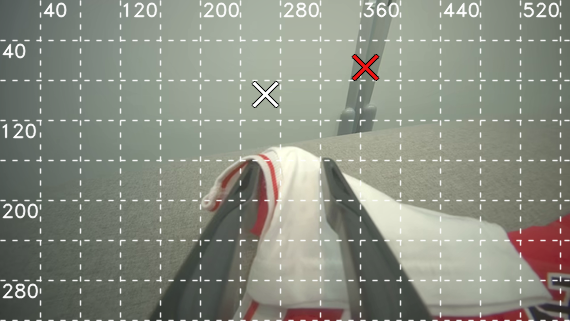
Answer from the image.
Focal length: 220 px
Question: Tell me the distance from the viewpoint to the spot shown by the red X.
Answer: Approximately 51.2cm.

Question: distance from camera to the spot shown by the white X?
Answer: Approximately 50.1cm.

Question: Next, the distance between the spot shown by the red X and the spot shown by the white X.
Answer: Approximately 24.4cm.

